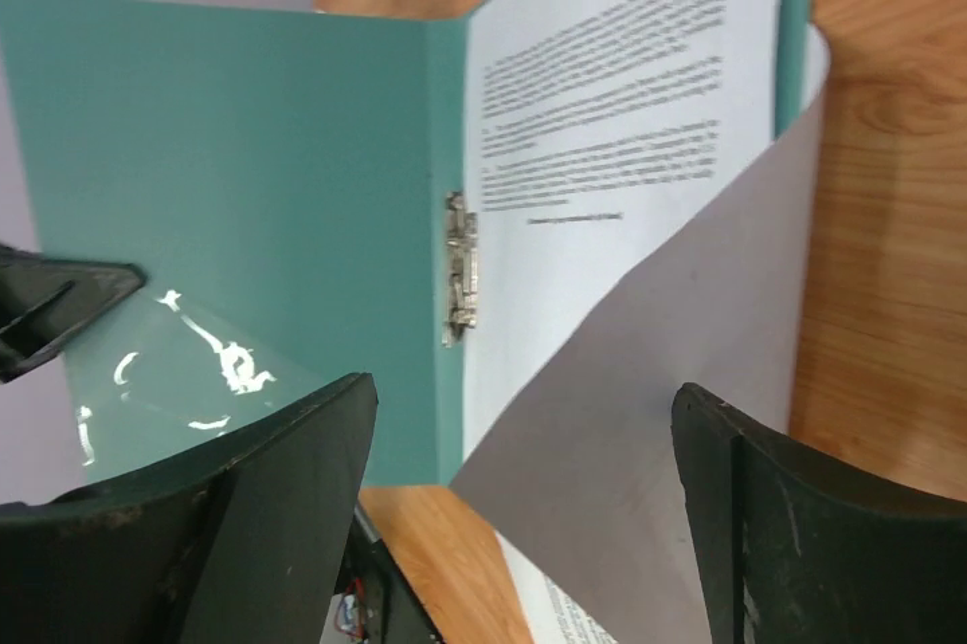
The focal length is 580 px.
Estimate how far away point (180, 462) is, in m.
0.090
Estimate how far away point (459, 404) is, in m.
0.373
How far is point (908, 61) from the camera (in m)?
0.150
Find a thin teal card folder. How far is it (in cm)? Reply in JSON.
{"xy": [242, 134], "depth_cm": 34.6}
